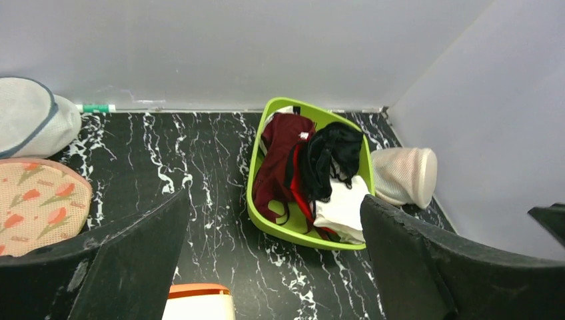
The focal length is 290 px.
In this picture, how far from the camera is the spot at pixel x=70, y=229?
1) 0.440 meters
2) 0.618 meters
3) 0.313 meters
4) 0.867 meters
1
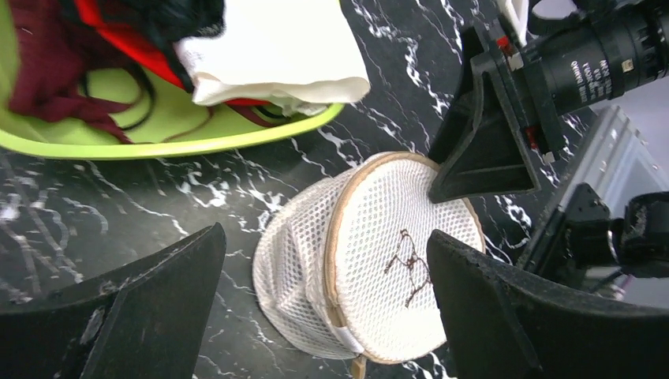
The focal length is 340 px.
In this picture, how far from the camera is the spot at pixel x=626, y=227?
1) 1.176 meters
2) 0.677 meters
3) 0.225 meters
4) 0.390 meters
4
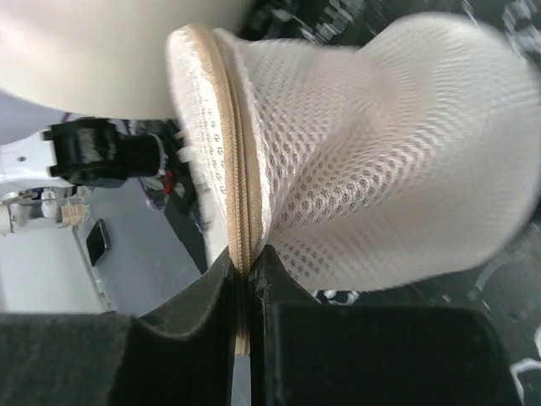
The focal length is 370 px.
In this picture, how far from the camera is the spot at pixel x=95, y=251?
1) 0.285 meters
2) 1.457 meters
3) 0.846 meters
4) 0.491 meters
3
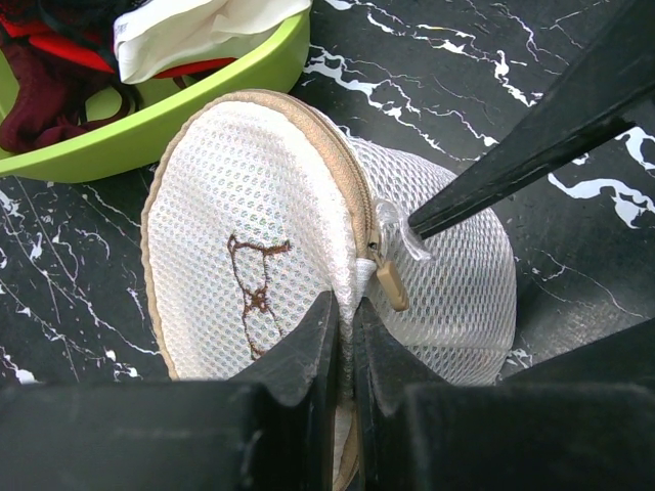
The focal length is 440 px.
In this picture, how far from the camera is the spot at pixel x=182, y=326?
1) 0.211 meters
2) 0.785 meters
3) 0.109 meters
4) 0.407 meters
1
